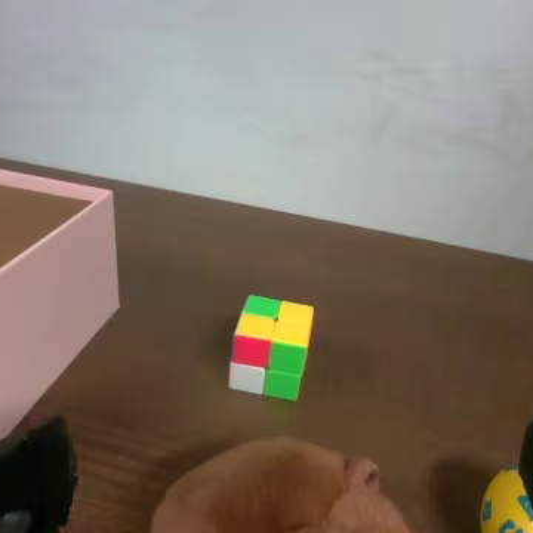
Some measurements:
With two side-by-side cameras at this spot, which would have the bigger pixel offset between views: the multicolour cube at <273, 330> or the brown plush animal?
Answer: the brown plush animal
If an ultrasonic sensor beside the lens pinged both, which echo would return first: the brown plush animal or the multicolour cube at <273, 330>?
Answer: the brown plush animal
